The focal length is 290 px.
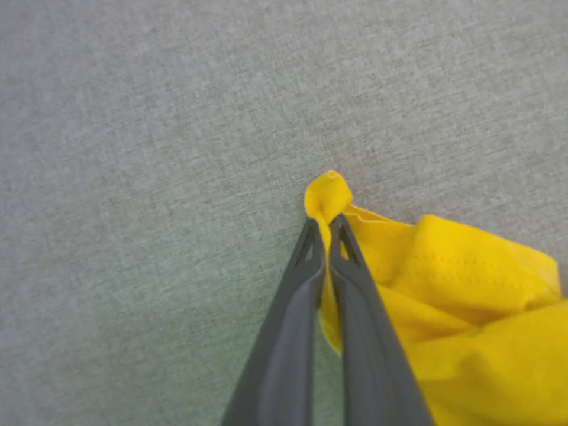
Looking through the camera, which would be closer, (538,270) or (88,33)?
(538,270)

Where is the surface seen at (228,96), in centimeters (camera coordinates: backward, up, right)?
(-10.3, 4.1, -1.9)

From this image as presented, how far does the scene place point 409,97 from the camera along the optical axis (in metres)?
0.093

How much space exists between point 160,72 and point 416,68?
9.1 centimetres

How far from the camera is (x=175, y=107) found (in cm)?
10.6

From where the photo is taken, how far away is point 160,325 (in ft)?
0.350

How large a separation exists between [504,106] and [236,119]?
0.092m

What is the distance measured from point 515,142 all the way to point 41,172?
171mm

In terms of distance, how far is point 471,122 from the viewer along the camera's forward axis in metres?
0.089

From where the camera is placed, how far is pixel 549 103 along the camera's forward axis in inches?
3.35

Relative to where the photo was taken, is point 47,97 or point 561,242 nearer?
point 561,242

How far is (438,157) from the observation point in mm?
91

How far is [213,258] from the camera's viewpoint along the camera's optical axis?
103 mm

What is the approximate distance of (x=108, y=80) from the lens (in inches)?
4.37

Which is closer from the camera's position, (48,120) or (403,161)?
(403,161)

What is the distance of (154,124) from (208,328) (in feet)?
0.245

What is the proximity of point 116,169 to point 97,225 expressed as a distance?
21 millimetres

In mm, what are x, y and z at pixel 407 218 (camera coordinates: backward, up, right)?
(-93, -2, 41)

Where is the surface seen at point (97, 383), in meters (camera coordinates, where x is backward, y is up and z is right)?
(-0.111, -0.062, -0.068)

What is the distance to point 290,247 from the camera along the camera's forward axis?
0.099m
